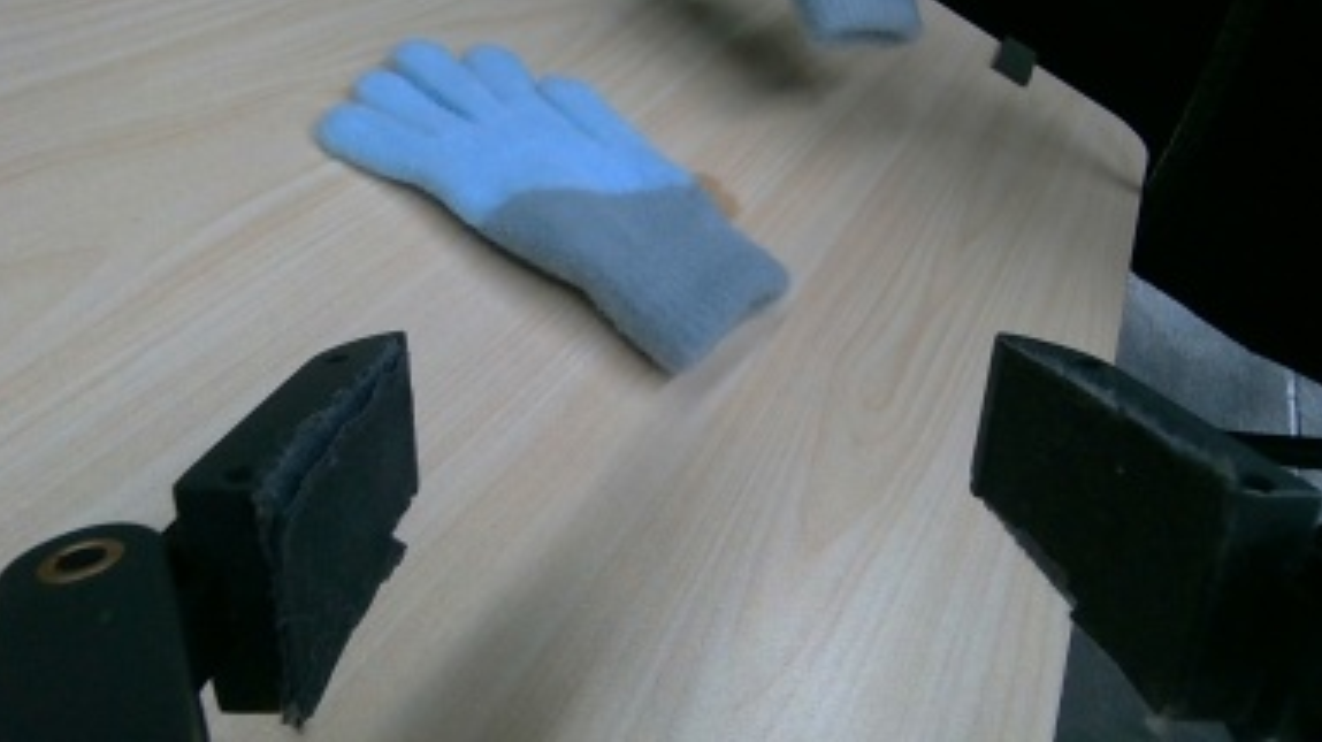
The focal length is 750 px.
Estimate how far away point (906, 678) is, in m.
0.164
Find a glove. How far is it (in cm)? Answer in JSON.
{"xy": [505, 143], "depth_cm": 21.3}
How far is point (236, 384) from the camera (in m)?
0.157
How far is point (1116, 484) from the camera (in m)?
0.073
